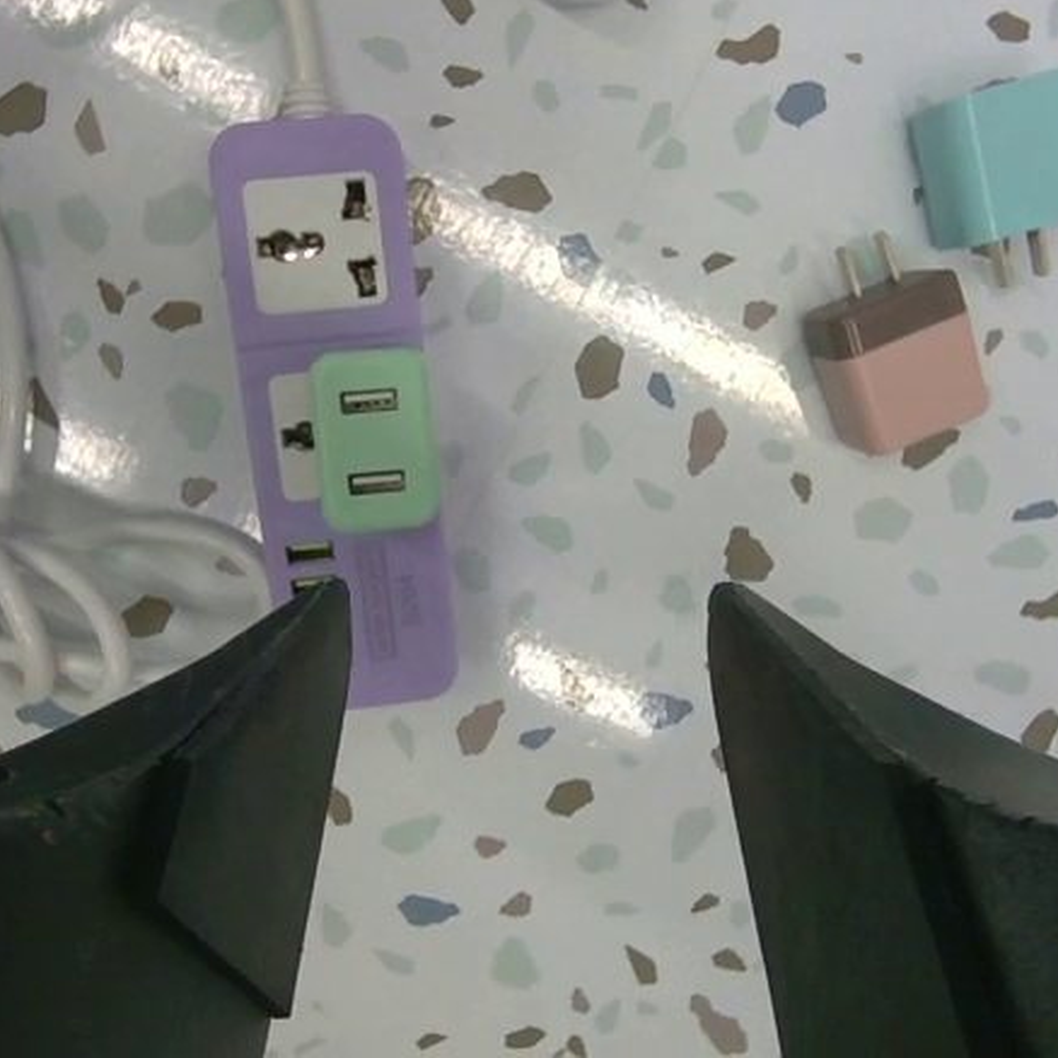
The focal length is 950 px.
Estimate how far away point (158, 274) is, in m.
0.27
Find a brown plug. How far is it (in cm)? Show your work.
Location: (894, 351)
Edge pixels: (814, 369), (966, 313)
Size in the image = √((966 − 814)² + (369 − 313)²) = 162 px
Actual size ≈ 4.5 cm
Distance from the camera = focal length × actual size / size in the image = 950 × 4.5 / 162 = 26.4 cm
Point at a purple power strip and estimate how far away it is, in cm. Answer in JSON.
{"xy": [397, 573], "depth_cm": 26.1}
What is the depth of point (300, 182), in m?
0.24
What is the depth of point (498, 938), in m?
0.32
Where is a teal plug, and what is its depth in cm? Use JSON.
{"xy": [1003, 158], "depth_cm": 26.4}
